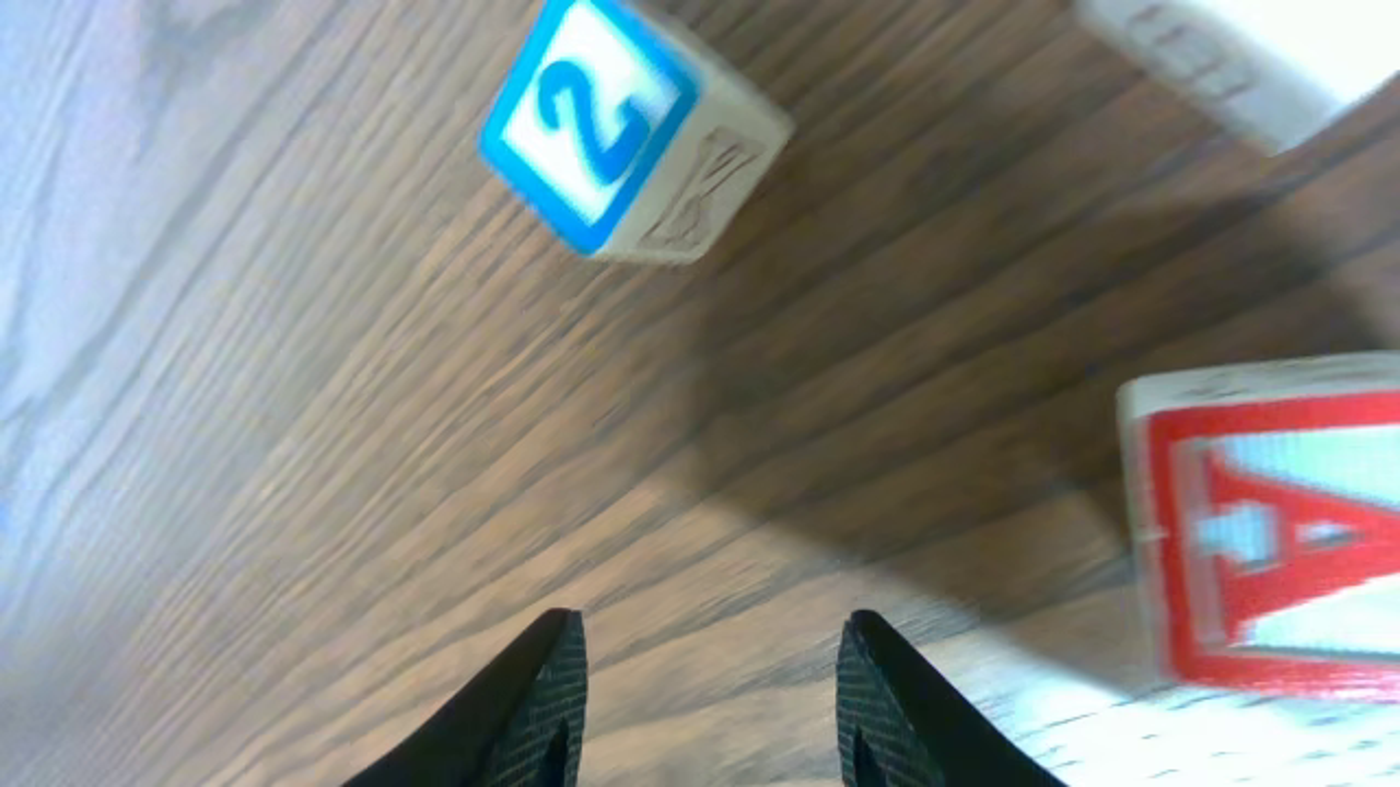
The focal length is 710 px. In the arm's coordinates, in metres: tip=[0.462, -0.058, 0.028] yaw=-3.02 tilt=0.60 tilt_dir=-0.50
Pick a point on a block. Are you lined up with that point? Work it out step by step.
Block: pixel (635, 138)
Spot straight below the gripper: (798, 563)
Gap right in the picture ≈ -0.013 m
Gap up in the picture ≈ 0.068 m
Picture right, in the arm's axes = (cos(yaw), sin(yaw)) = (cos(-3.02), sin(-3.02)) = (-0.993, -0.121)
Picture up, in the arm's axes = (-sin(yaw), cos(yaw)) = (0.121, -0.993)
Move = gap right × picture right + gap up × picture up = -0.013 × (-0.993, -0.121) + 0.068 × (0.121, -0.993) = (0.021, -0.066) m
Goal = tip + move = (0.462, -0.058) + (0.021, -0.066) = (0.483, -0.124) m
Length of the move = √(0.021² + (-0.066)²) = 0.069 m
Lined up (within 0.02 m)? 0.069 ≥ 0.02, so no
